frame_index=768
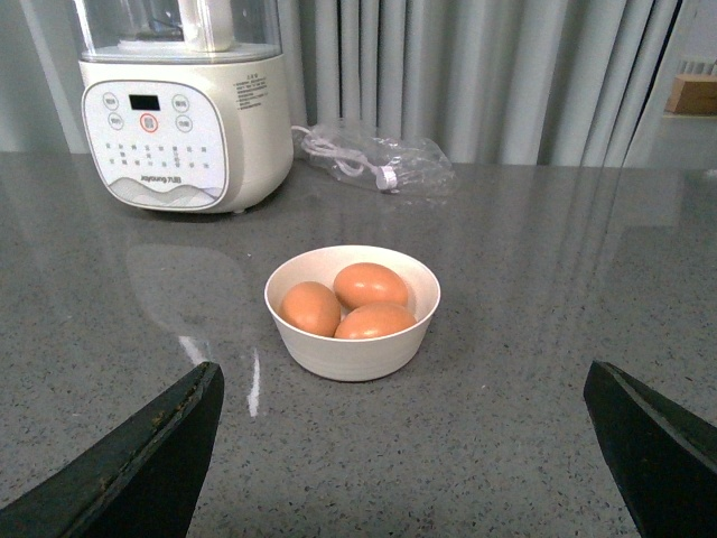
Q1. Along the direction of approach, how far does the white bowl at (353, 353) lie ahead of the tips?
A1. 0.127 m

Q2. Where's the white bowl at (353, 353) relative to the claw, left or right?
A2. left

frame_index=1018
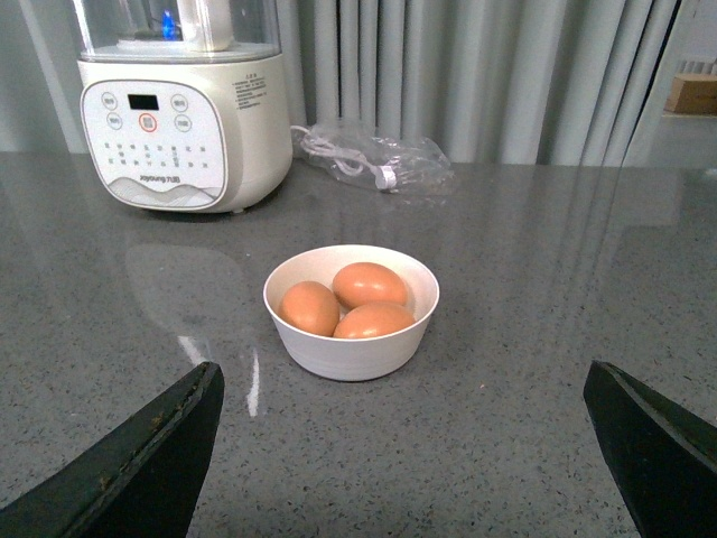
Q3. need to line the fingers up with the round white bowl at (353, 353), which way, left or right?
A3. left

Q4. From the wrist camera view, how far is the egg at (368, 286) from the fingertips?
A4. 0.221 m

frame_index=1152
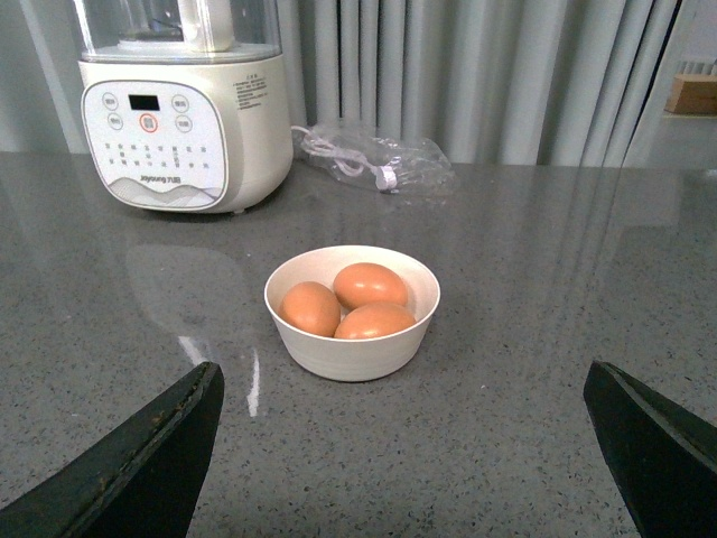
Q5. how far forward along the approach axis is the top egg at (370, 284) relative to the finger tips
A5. 0.200 m

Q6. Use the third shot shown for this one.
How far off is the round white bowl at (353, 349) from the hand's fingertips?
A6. 0.159 m

